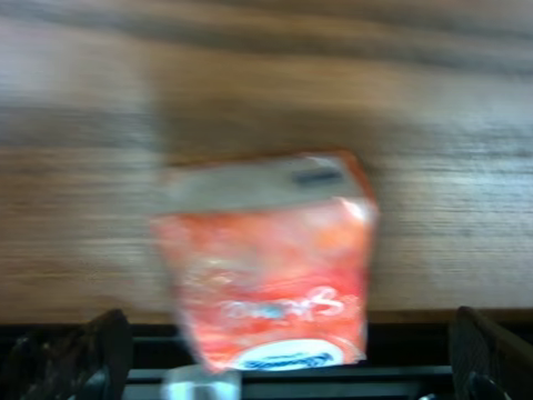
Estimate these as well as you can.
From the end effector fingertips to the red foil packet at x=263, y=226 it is 3 centimeters.
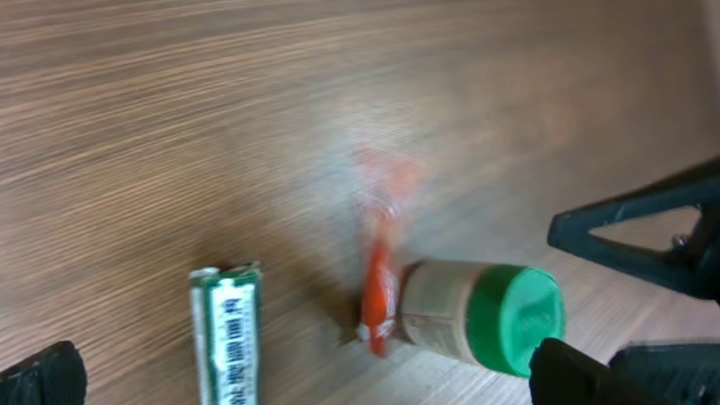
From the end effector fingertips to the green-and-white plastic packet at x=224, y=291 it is 13 centimeters.
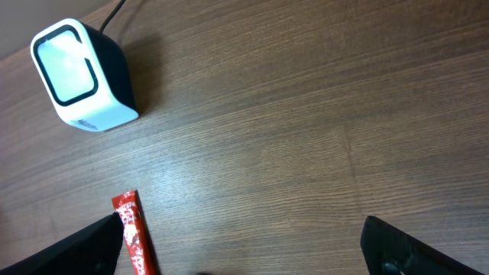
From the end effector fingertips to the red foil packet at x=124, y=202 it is 29 centimeters.
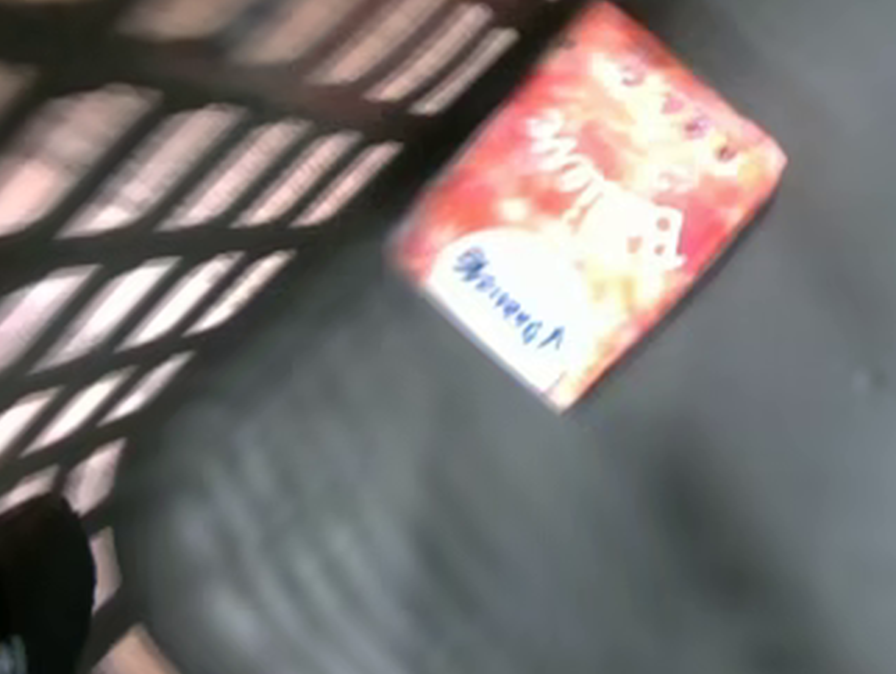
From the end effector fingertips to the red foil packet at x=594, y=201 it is 10 centimeters.
